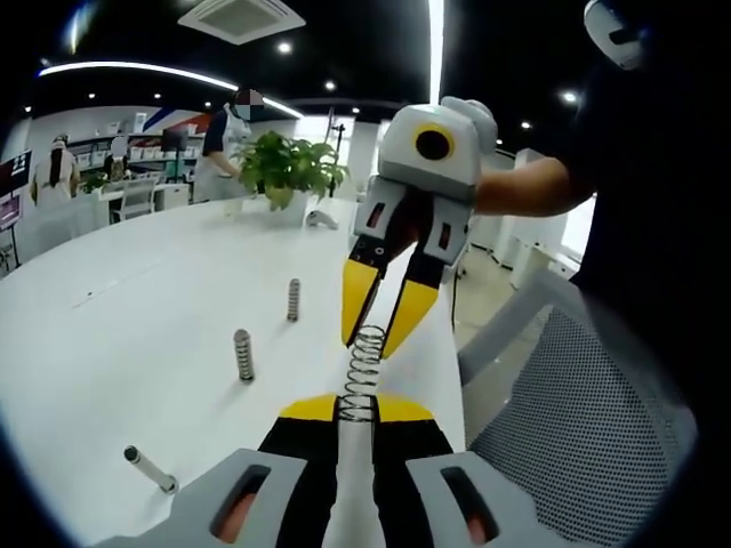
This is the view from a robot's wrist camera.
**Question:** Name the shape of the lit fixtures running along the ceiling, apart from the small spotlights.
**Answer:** long, thin strips

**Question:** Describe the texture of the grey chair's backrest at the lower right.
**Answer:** mesh with small holes

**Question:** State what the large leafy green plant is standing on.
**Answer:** the white table

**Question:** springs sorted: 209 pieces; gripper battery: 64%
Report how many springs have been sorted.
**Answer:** 209 pieces

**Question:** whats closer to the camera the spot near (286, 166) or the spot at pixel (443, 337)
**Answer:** the spot at pixel (443, 337)

